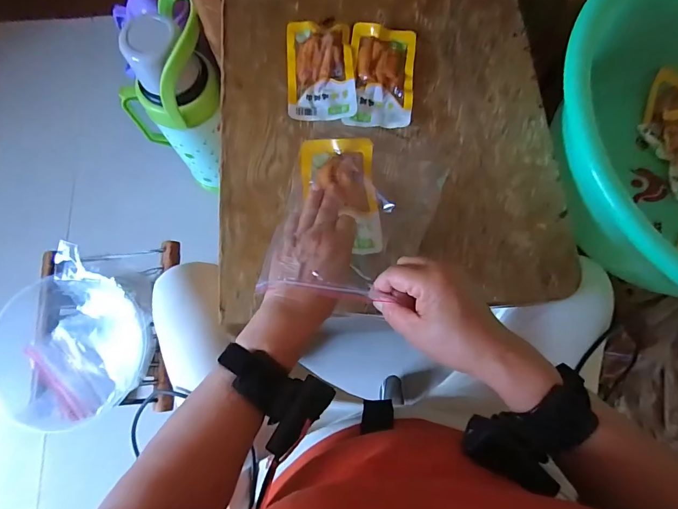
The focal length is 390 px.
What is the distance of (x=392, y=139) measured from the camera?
468 millimetres

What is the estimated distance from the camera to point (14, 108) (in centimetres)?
134.5

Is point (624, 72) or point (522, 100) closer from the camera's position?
point (522, 100)

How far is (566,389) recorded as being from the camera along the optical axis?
27.6cm

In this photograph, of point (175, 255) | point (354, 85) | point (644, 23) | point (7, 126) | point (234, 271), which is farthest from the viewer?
point (7, 126)

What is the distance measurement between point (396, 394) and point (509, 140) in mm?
551

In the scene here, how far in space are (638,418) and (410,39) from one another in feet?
2.542

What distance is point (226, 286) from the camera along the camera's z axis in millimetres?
421

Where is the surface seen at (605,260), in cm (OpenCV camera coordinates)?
(34.3, 0.9, 49.2)

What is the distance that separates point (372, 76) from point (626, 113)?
1.398 ft

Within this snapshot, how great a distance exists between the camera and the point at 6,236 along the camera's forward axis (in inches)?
61.73

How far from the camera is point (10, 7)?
4.477ft

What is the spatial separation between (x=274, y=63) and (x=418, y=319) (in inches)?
14.92

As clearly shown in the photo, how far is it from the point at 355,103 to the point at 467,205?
18.1 cm

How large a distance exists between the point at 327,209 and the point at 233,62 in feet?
0.831

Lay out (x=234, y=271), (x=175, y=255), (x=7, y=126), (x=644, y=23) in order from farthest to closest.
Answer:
(x=7, y=126)
(x=175, y=255)
(x=644, y=23)
(x=234, y=271)

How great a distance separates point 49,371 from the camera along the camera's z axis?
636 mm

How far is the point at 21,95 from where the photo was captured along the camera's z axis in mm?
1343

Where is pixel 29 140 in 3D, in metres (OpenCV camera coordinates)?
(-1.117, -0.409, 1.428)

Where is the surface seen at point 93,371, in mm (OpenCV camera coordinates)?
(-389, 187, 619)

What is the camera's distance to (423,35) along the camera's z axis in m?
0.512

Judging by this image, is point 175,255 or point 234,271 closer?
point 234,271

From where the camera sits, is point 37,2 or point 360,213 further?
point 37,2
